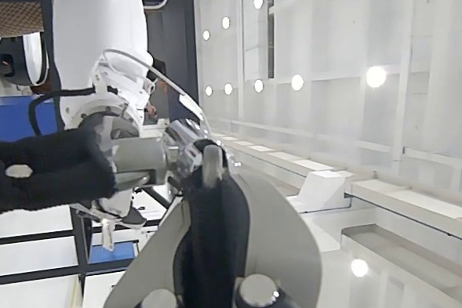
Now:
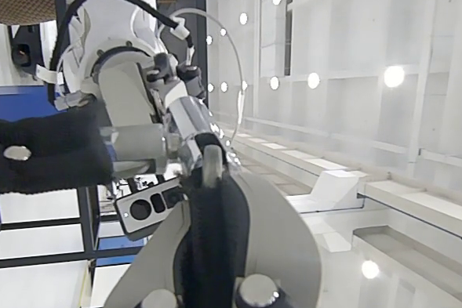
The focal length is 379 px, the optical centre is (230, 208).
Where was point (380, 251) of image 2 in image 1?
[368, 250]
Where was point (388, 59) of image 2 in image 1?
[369, 60]
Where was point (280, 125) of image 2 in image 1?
[266, 128]
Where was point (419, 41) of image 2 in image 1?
[399, 42]
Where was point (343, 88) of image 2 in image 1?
[327, 89]
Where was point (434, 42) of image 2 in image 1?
[414, 42]
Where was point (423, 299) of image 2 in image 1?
[413, 296]
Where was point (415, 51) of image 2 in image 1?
[395, 51]
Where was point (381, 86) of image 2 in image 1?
[364, 86]
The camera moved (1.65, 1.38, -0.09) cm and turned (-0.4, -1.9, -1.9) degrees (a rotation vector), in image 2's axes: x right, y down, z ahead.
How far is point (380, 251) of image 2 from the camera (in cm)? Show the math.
Match in image 1: (368, 250)
Lens distortion: small
Corrected for the turn = (368, 250) rotated by (0.4, 1.9, 1.9) degrees = (381, 253)
Shift in y = 253 - 251 = 2 px, too small to triangulate
Estimated depth ~ 474.5 cm
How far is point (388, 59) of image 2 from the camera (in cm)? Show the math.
Match in image 1: (369, 60)
Lens distortion: small
Corrected for the turn = (369, 60) rotated by (0.4, 1.9, 1.9) degrees = (389, 60)
Shift in x = 389 - 388 = 1 px, too small to triangulate
Estimated depth ~ 475.5 cm
